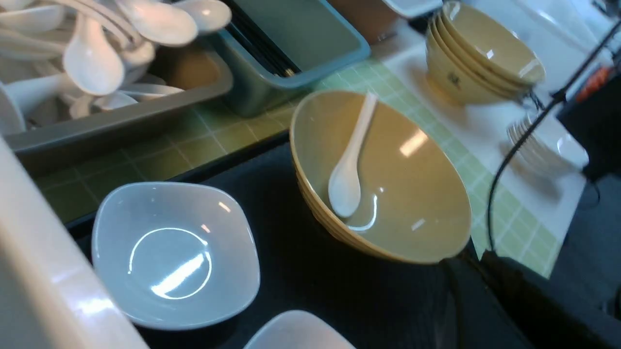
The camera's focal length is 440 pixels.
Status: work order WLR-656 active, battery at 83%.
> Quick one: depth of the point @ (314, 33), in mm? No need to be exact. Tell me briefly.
639 millimeters or so.
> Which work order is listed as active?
The active work order is WLR-656.
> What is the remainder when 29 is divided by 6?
The remainder is 5.
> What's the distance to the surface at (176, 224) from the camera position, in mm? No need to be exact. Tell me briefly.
Maybe 379 millimeters.
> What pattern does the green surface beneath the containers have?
It has a grid of square tiles or checks separated by lines.
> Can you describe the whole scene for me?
Several bowls sit on and around a dark tray on a green, tiled-looking surface, with a white spoon resting in a tan bowl. Behind them are a container full of white spoons and a grey-green bin holding dark, thin sticks. More stacked bowls are visible toward the upper right.
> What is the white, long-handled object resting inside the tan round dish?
It is a white spoon.
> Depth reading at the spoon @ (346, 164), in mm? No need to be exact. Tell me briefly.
About 529 millimeters from the camera.
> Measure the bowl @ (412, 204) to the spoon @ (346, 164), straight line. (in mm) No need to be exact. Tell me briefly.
About 91 millimeters.
